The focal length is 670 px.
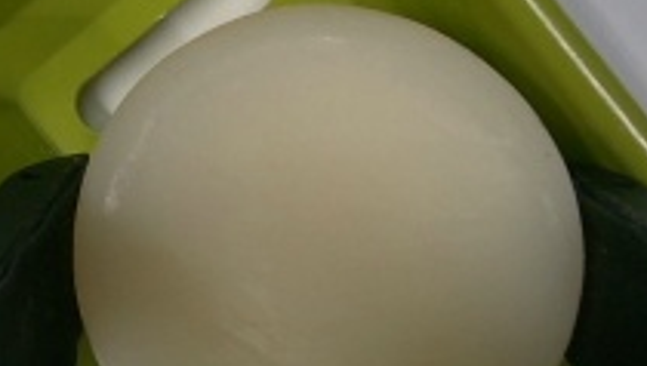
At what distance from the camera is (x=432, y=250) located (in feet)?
0.247

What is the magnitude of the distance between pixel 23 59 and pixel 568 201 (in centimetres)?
8.7

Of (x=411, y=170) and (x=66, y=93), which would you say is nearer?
(x=411, y=170)

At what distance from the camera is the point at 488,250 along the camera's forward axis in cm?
7.6

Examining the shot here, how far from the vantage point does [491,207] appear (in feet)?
0.246

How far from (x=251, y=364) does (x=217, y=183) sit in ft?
0.069

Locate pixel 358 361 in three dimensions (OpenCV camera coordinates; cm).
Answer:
(0.4, 2.0, 7.7)

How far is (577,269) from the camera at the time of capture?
8.1 centimetres

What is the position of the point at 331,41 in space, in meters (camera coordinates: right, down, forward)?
(0.001, -0.016, 0.074)

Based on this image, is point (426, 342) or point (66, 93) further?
point (66, 93)

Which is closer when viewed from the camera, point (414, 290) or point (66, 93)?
point (414, 290)

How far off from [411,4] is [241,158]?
48 millimetres

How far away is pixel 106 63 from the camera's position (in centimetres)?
11.3

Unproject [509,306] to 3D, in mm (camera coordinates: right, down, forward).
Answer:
(20, 13, 77)

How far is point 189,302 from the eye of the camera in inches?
2.97

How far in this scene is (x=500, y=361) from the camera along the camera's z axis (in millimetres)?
78

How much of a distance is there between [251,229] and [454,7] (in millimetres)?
47

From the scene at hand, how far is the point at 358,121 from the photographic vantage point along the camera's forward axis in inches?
2.91

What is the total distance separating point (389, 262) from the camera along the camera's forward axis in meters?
0.075

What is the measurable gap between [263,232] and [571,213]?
3.5 cm

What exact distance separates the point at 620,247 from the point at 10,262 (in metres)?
0.066
